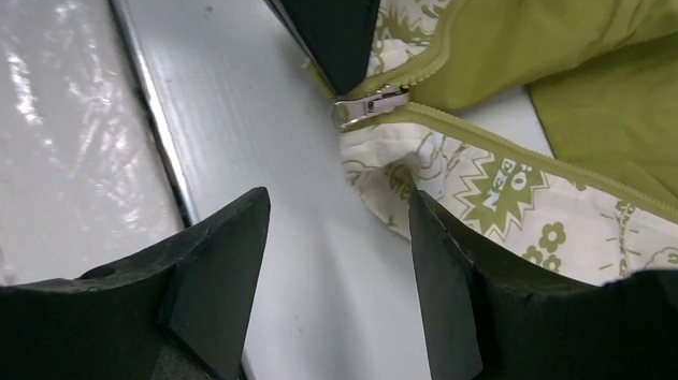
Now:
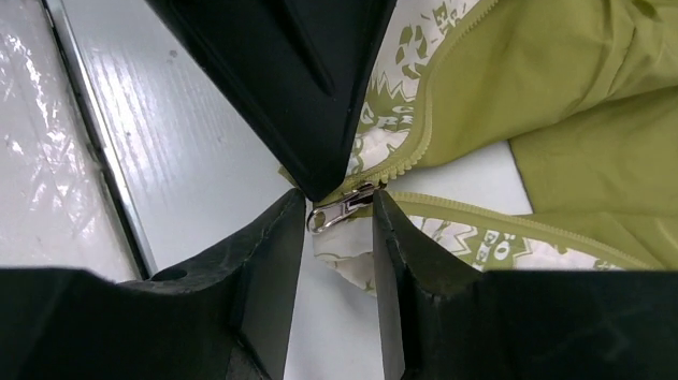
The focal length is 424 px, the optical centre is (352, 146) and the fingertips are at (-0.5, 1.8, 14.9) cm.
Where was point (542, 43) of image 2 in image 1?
out of view
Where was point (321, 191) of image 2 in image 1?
[343, 82]
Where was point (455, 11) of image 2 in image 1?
out of view
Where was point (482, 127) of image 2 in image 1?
[501, 71]
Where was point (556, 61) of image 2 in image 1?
[572, 4]
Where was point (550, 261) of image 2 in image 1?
[569, 196]
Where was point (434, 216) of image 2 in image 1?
[453, 136]
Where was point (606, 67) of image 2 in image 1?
[623, 5]
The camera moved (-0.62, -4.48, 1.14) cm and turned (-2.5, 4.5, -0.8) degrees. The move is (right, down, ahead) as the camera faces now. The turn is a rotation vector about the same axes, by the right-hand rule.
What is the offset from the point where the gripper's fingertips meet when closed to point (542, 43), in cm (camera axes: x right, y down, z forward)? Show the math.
Same point in image 1: out of view, so can't triangulate
Depth ≈ 25.1 cm
Right of the camera = (x − centre x) × depth ÷ focal length = (542 − 352) × 25.1 ÷ 424 = 11.2 cm
Down from the camera = (y − centre y) × depth ÷ focal length = (43 − 146) × 25.1 ÷ 424 = -6.1 cm
From the fingertips = (right, down, depth) − fingertips = (11.2, -6.1, 25.1) − (-0.5, 1.8, 14.9) = (11.7, -7.9, 10.2) cm
Between the fingers? no
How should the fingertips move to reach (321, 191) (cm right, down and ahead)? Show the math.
Same point in image 1: (343, 82)
Lens distortion: small
Corrected for the turn = (343, 82) rotated by (2.5, -4.5, 0.8) degrees = (310, 62)
Shift in y = 62 − 191 = -129 px
Pixels from centre = 62 − 146 = -84 px
Depth = (focal length × move down − pixels from centre × move ahead) ÷ shift = (424 × (-4.48) − (-84) × 1.14) ÷ (-129) = (-1899.52 − (-95.76)) ÷ (-129) = -1803.76 ÷ (-129) = 14.0 cm
Right of the camera = (x − centre x) × depth ÷ focal length = (321 − 352) × 14.0 ÷ 424 = -1.0 cm
Down from the camera = (y − centre y) × depth ÷ focal length = (191 − 146) × 14.0 ÷ 424 = 1.5 cm
From the fingertips = (right, down, depth) − fingertips = (-1.0, 1.5, 14.0) − (-0.5, 1.8, 14.9) = (-0.5, -0.3, -0.9) cm
Between the fingers? yes
